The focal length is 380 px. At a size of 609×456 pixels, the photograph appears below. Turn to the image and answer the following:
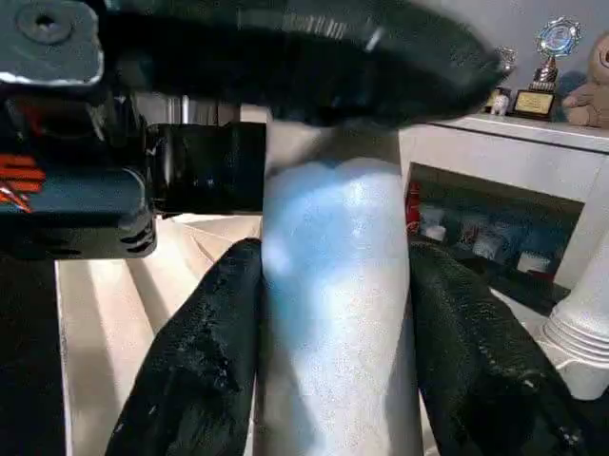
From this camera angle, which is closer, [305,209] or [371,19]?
[371,19]

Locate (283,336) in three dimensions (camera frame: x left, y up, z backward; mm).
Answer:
(5, -26, -93)

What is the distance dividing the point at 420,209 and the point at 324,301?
22.61 inches

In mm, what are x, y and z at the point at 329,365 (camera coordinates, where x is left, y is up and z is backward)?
(-6, -32, -88)

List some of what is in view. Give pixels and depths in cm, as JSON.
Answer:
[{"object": "tube", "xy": [333, 285], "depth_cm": 9.5}]

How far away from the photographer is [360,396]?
0.282ft

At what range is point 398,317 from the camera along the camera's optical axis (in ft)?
0.311

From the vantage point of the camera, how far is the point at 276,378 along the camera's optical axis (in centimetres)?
9.0

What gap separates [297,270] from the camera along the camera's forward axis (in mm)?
97

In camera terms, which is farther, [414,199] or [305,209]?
[414,199]

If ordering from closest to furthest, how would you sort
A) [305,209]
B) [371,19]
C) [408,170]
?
1. [371,19]
2. [305,209]
3. [408,170]

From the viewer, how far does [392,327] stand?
93mm

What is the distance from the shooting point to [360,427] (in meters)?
0.084

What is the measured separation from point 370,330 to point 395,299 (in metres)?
0.011

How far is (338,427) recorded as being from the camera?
0.274 ft

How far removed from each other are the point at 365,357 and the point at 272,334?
2.4cm

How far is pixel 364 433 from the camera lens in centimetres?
8.4
